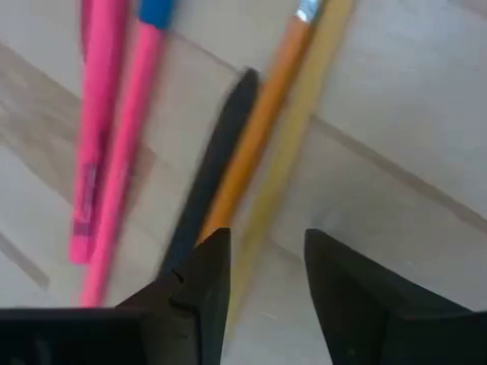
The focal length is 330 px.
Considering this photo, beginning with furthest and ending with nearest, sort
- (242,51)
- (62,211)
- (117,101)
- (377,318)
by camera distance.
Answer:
1. (62,211)
2. (117,101)
3. (242,51)
4. (377,318)

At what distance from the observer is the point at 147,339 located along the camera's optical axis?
0.035 metres

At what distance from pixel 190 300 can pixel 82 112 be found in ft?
0.373

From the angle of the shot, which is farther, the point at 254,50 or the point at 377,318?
the point at 254,50

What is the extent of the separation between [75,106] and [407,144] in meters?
0.132

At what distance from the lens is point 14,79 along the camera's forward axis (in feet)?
0.504

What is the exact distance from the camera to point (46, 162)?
0.503ft

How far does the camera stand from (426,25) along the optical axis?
3.67 inches

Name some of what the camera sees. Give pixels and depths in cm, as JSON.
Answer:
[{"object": "pencils", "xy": [266, 112], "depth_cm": 10.9}, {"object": "yellow pencil", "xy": [292, 142], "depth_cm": 11.0}, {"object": "pink markers", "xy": [96, 112], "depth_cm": 13.1}]

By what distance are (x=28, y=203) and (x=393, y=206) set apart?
0.166m

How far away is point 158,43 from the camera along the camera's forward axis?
122mm

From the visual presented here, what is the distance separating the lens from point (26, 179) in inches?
6.29

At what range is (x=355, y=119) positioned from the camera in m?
0.103

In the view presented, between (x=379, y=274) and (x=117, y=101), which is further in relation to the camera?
(x=117, y=101)

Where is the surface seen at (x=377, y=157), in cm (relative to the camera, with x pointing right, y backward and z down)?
(4.2, -10.3, -0.8)

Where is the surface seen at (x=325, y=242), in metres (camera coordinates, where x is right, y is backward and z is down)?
(0.023, -0.093, 0.017)

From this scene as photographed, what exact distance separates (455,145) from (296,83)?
5.1cm

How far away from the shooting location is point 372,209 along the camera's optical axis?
0.105 metres
